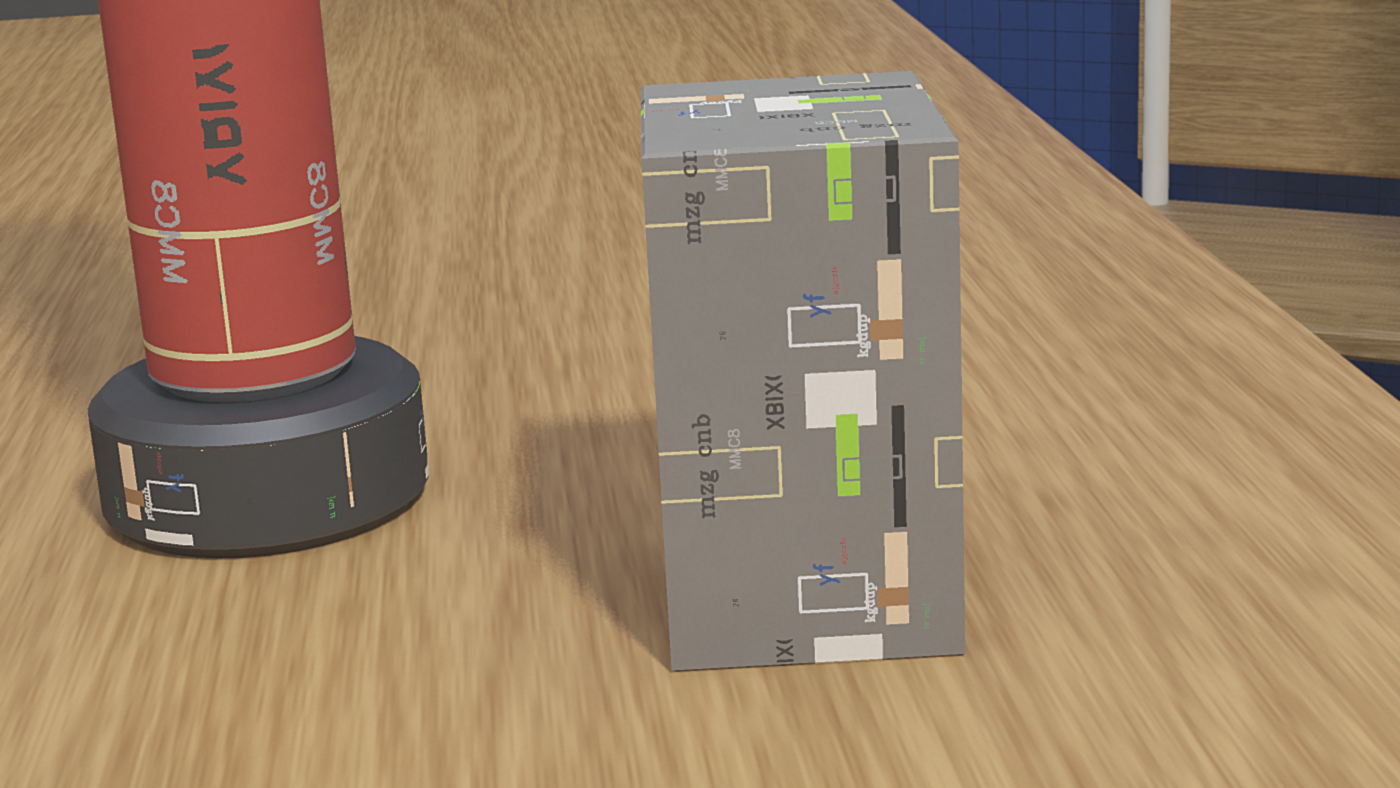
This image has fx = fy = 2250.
1. Assess if the box at (806, 368) is at a larger distance from the camera than the can at (260, 460).
no
2. What is the direct line distance between the box at (806, 368) and the can at (260, 460)?
15.5 cm
3. i need the depth for the spot at (279, 382)
55.9 cm
4. closer to camera: the spot at (104, 118) or the spot at (743, 319)?
the spot at (743, 319)
5. quick q: the spot at (1222, 211) under 200 cm from the cam?
no
6. Verify: the spot at (182, 138) has smaller depth from the camera than the spot at (822, 148).
no
